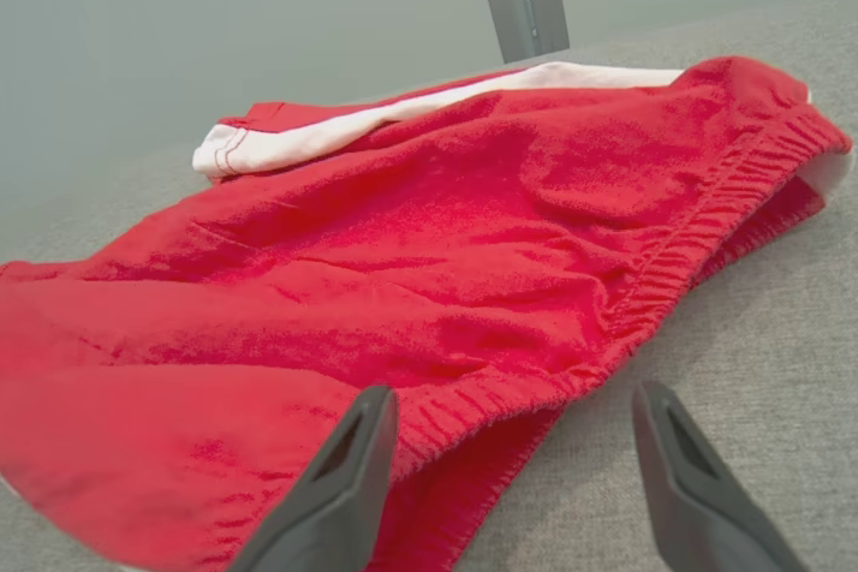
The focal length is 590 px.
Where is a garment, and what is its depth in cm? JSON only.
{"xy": [397, 286], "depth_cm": 19.6}
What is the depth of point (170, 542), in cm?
15.0
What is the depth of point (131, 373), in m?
0.192
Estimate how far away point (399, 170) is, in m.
0.218
